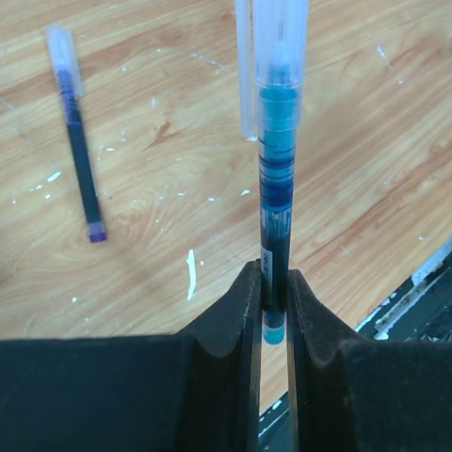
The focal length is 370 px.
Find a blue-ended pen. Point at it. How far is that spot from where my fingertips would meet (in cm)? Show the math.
Where the fingertips would meet: pixel (275, 275), depth ≈ 14.9 cm
Blue-ended pen: pixel (65, 63), depth ≈ 23.4 cm
Ahead = object depth - fingertip depth = 23.4 - 14.9 = 8.5 cm
Right of the fingertips ≈ -13.5 cm
Down from the fingertips ≈ -12.5 cm
Straight-line distance = √(ahead² + right² + down²) = √(8.5² + (-13.5)² + (-12.5)²) = 20.3 cm
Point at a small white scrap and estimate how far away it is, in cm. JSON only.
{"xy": [190, 261], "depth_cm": 25.4}
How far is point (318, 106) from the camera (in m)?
0.306
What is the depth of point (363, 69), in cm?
32.7
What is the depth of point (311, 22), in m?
0.314
